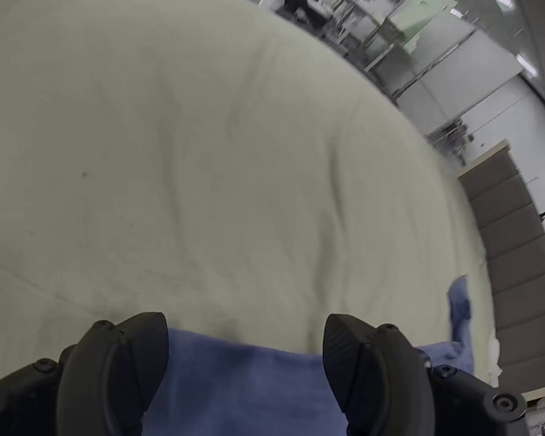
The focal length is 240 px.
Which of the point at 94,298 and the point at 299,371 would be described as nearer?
the point at 94,298

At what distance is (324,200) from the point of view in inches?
8.98

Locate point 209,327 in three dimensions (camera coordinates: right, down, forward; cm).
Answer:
(-3.5, 6.3, 12.3)

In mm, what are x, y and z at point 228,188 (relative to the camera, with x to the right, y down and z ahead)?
(-33, -22, 171)

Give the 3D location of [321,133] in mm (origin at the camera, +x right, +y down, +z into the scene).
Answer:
(64, -107, 286)

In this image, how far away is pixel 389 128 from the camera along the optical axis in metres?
0.515

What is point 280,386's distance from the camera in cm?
12.8

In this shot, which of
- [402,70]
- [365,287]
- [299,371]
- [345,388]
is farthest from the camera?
[402,70]

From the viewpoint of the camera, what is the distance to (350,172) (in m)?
0.285

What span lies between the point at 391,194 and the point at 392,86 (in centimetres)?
360.3

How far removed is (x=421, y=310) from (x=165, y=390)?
0.316 metres

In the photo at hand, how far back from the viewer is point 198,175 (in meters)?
0.161

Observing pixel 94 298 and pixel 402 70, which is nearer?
pixel 94 298

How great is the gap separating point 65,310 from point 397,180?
1.503 ft

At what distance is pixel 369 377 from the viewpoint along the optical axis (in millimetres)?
67

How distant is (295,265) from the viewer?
176 mm

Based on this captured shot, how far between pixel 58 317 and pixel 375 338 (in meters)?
0.149

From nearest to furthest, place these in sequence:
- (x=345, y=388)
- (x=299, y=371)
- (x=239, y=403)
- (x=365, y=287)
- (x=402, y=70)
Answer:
1. (x=345, y=388)
2. (x=239, y=403)
3. (x=299, y=371)
4. (x=365, y=287)
5. (x=402, y=70)

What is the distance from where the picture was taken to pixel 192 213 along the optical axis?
0.484 ft

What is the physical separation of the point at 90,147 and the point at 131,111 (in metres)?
0.047

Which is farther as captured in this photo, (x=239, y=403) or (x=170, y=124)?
(x=170, y=124)

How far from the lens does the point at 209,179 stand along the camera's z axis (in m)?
0.165

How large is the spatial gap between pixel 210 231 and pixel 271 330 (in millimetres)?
76
